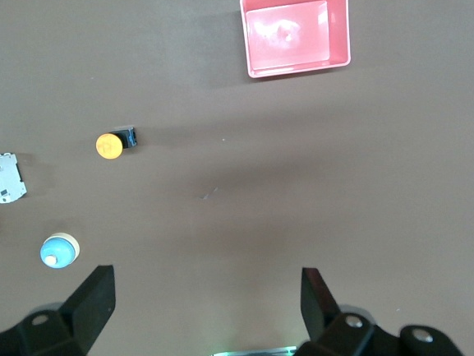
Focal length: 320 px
The forward offset of the yellow button from the gripper's fingertips along the gripper's axis is 31.4 centimetres.
The along-axis distance from the fingertips to the pink bin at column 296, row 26 works out to 36.1 centimetres.
The alignment correction needed for the yellow button in the tool frame is 16.8 centimetres to the left and 4.9 centimetres up.
Looking through the wrist camera, the vertical separation between the gripper's forward line and the pink bin is 22.9 centimetres up.
I need to move sideways to line up with the pink bin, and the move is 11.6 centimetres to the right.
